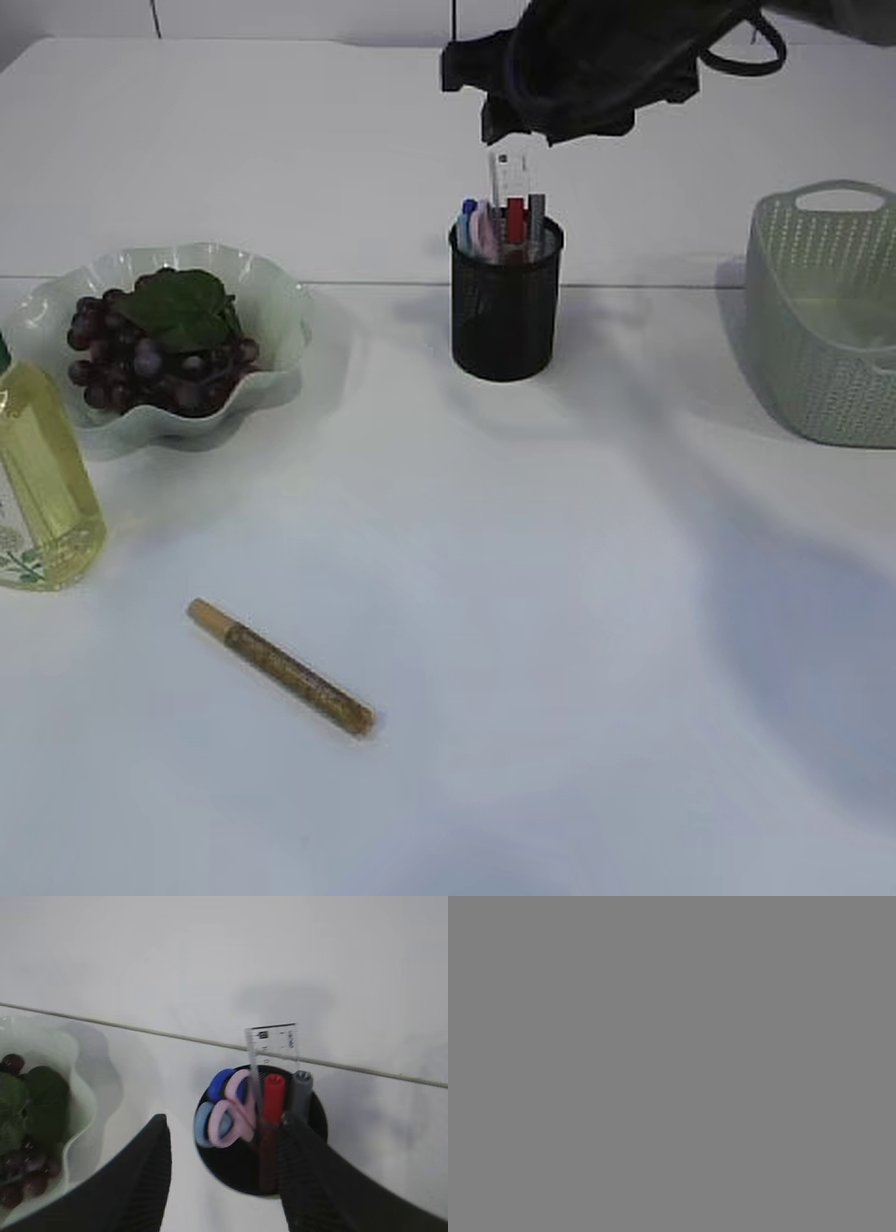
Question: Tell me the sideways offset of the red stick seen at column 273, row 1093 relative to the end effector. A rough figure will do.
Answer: 32 millimeters right, roughly.

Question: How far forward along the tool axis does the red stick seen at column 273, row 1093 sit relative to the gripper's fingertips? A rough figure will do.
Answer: Around 76 millimeters to go.

